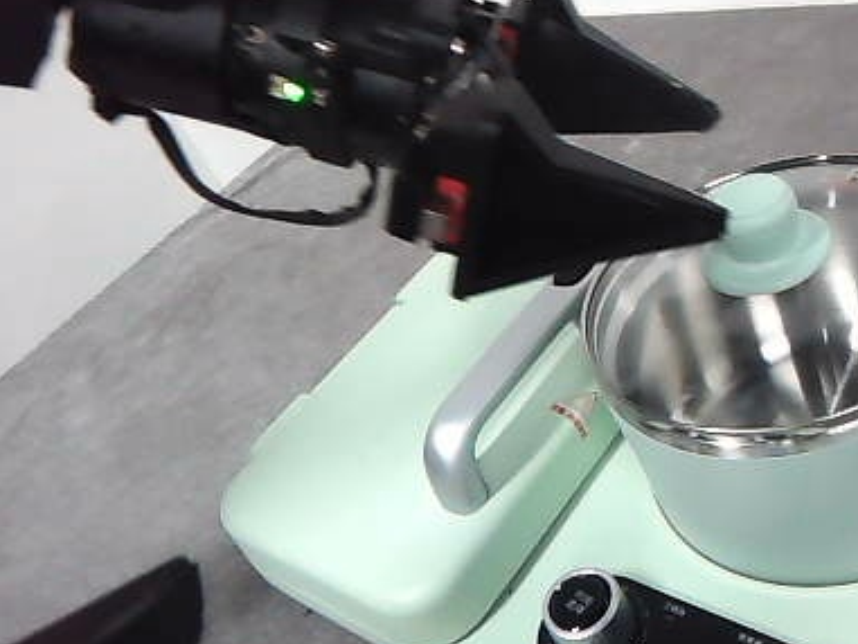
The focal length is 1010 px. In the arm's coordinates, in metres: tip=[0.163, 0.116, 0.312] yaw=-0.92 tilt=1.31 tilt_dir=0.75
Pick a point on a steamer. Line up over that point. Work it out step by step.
Steamer: at (827, 485)
Going straight down, the gripper lands: below the picture
Error right in the picture ≈ 0.025 m
Error up in the picture ≈ 0.168 m
Picture right, in the arm's axes = (cos(yaw), sin(yaw)) = (cos(-0.92), sin(-0.92)) = (0.606, -0.796)
Picture up, in the arm's axes = (-sin(yaw), cos(yaw)) = (0.796, 0.606)
Move = error right × picture right + error up × picture up = 0.025 × (0.606, -0.796) + 0.168 × (0.796, 0.606) = (0.149, 0.082) m
New position = tip + move = (0.163, 0.116) + (0.149, 0.082) = (0.312, 0.198) m
Length of the move = √(0.149² + 0.082²) = 0.170 m
Already lined up (within 0.02 m)? 0.170 ≥ 0.02, so no
